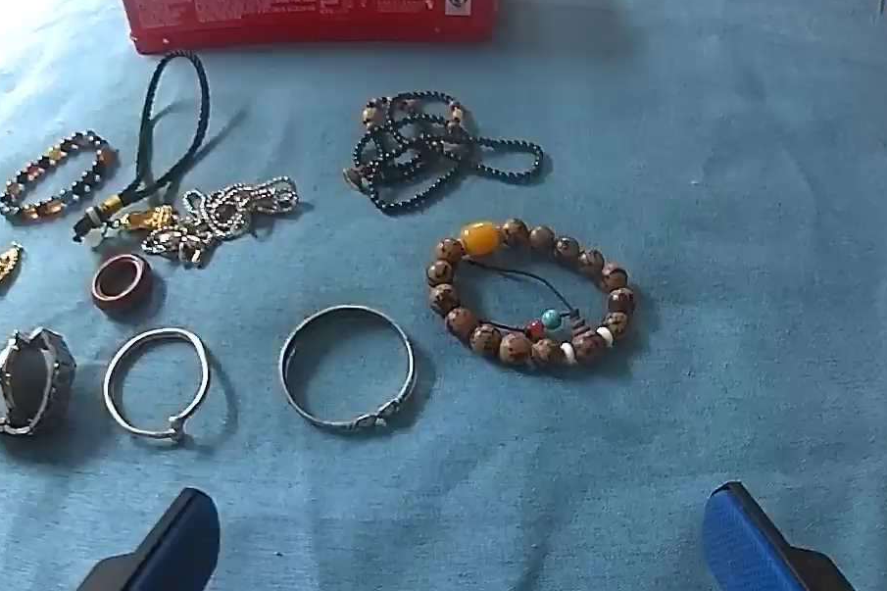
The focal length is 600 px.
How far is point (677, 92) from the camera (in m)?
0.324
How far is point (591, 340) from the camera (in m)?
0.217
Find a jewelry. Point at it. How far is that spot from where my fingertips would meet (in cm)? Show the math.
Where the fingertips would meet: at (465, 485), depth ≈ 12.9 cm
Jewelry: at (556, 337), depth ≈ 22.5 cm
Forward = object depth - fingertip depth = 22.5 - 12.9 = 9.6 cm
Right of the fingertips ≈ 3.5 cm
Down from the fingertips ≈ -3.0 cm
Distance = √(forward² + right² + down²) = √(9.6² + 3.5² + (-3.0)²) = 10.6 cm
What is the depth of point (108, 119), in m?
0.298
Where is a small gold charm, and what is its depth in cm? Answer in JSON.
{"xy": [0, 267], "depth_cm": 23.2}
